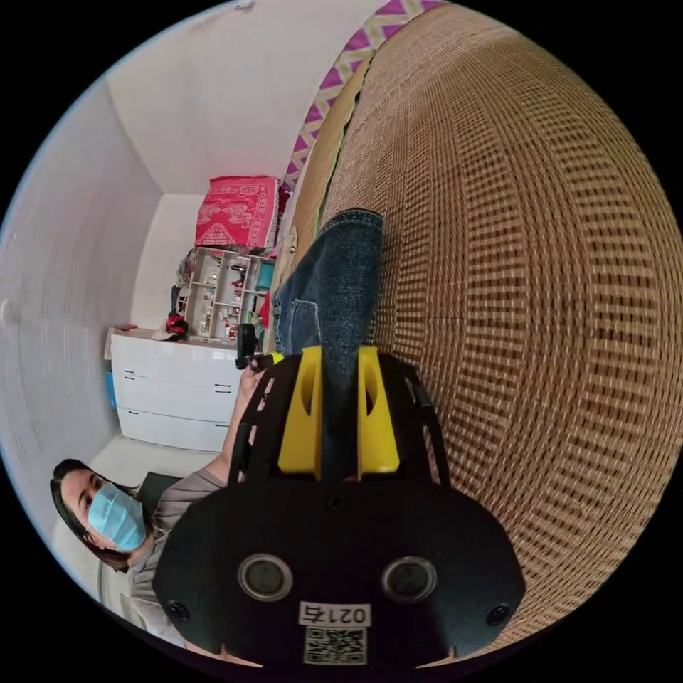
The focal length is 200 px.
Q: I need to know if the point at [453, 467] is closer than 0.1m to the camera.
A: Nope.
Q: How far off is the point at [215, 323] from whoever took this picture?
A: 3.30m.
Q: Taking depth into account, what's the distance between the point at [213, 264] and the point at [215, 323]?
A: 1.10m.
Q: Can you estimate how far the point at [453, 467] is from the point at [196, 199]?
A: 5.09m.
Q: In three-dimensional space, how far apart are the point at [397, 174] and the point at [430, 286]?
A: 0.23m.
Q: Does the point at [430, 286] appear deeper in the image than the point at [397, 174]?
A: Nope.
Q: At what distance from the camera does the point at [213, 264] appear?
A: 3.08m.
